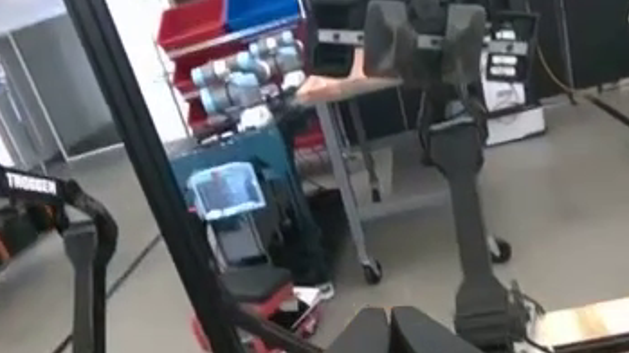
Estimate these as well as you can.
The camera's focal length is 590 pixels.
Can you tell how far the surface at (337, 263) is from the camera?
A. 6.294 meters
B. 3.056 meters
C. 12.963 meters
B
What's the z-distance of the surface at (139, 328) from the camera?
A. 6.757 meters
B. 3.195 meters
B
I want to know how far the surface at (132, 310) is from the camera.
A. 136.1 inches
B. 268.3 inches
A
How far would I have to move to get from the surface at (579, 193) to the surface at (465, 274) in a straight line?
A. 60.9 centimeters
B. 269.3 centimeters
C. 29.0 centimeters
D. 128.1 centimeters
B
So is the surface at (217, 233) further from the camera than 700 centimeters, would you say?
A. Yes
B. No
B
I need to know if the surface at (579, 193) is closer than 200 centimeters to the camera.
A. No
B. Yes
A
